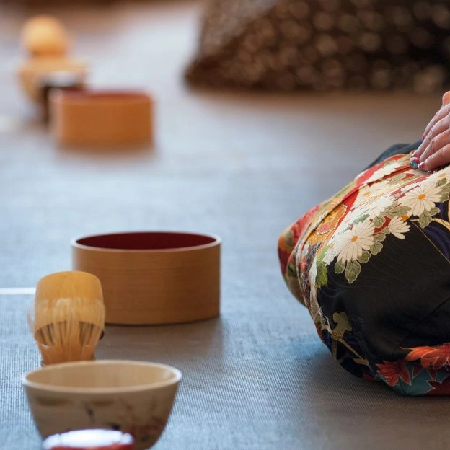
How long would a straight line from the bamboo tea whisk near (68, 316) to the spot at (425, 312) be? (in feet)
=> Approx. 1.0 ft.
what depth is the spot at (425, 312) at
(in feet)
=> Approx. 5.0 ft.
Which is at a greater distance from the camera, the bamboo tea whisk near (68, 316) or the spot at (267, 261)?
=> The spot at (267, 261).
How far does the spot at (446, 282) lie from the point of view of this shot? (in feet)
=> Approx. 5.0 ft.
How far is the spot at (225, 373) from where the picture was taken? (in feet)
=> Approx. 5.4 ft.
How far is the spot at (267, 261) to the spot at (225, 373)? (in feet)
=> Approx. 1.6 ft.
